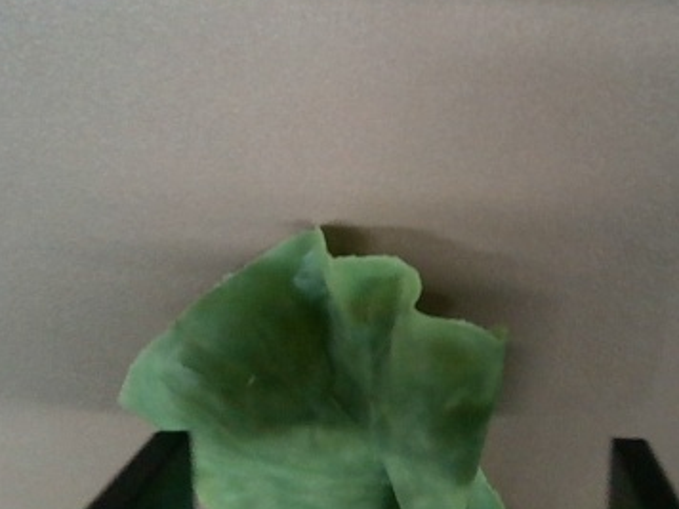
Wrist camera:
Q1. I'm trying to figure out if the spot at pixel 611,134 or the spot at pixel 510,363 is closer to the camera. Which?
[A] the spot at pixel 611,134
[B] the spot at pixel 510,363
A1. [A]

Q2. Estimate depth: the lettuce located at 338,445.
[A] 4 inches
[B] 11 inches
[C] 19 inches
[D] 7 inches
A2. [D]

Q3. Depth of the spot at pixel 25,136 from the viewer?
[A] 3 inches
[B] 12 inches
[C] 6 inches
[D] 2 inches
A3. [C]

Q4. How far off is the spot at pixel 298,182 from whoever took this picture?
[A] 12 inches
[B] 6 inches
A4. [B]

